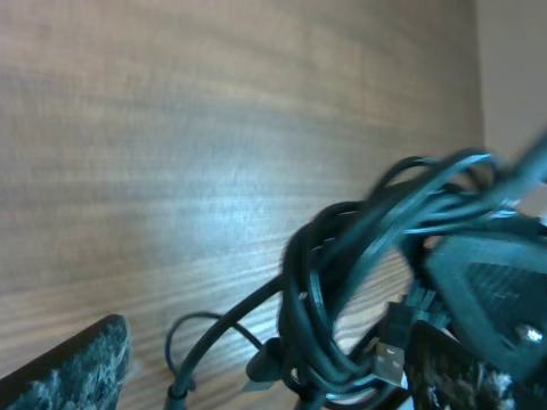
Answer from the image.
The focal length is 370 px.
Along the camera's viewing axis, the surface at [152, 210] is 25.9 cm out.
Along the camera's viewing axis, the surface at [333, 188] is 40.5 cm out.
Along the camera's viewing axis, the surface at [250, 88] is 32.6 cm out.
